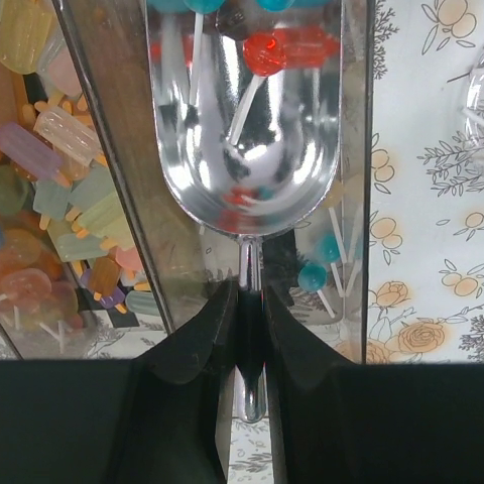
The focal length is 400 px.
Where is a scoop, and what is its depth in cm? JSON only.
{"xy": [246, 189], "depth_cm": 13.4}
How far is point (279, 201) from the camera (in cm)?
13.2
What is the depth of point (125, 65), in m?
0.141
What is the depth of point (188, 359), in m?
0.080
